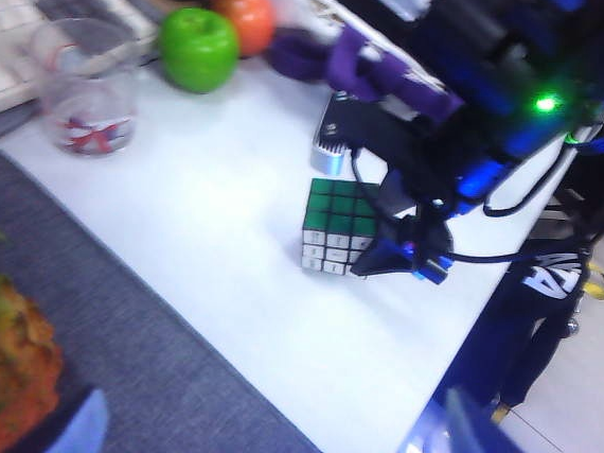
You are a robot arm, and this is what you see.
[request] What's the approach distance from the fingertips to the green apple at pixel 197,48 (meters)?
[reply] around 0.411 m
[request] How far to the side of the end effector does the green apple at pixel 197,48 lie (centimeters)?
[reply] left 11.2 cm
